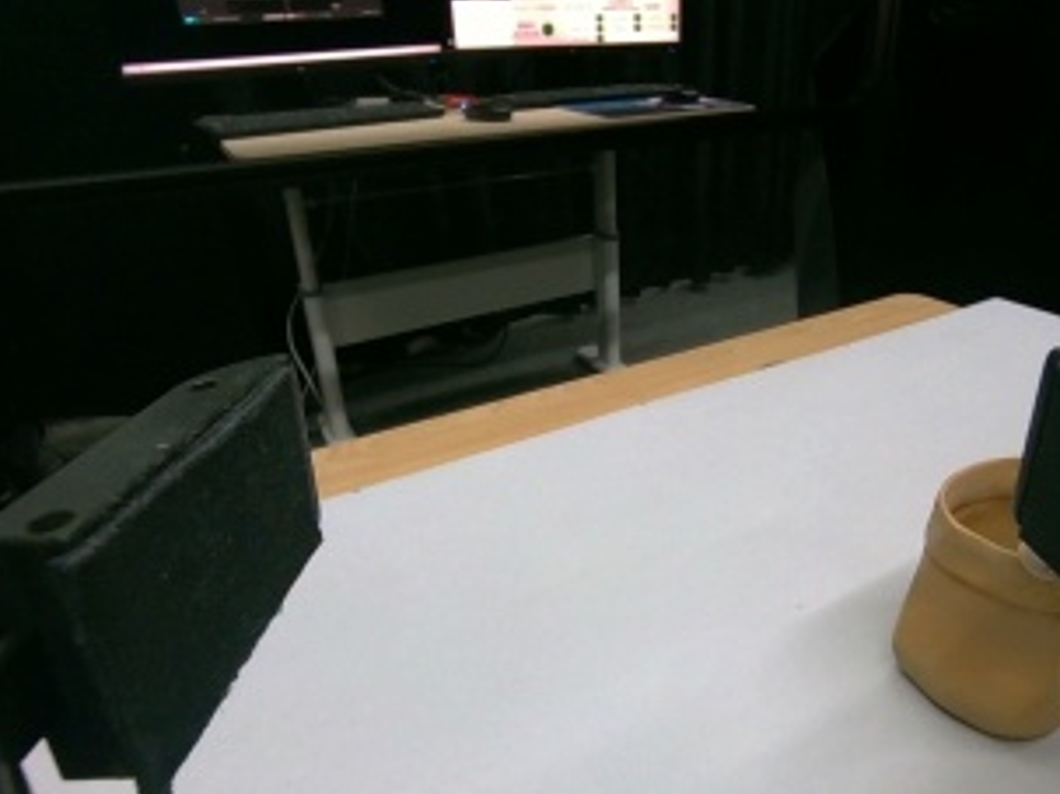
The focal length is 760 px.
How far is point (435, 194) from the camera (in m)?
2.094
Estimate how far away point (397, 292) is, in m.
1.824
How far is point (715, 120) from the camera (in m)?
1.386
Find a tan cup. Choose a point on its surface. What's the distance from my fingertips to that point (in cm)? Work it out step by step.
Where the fingertips would meet: pixel (680, 460), depth: about 11.2 cm
Tan cup: pixel (998, 627), depth: about 26.6 cm
Ahead = object depth - fingertip depth = 26.6 - 11.2 = 15.4 cm
Right of the fingertips: about 12.7 cm
Down from the fingertips: about 6.8 cm
Total distance = sqrt(ahead^2 + right^2 + down^2) = sqrt(15.4^2 + 12.7^2 + 6.8^2) = 21.1 cm
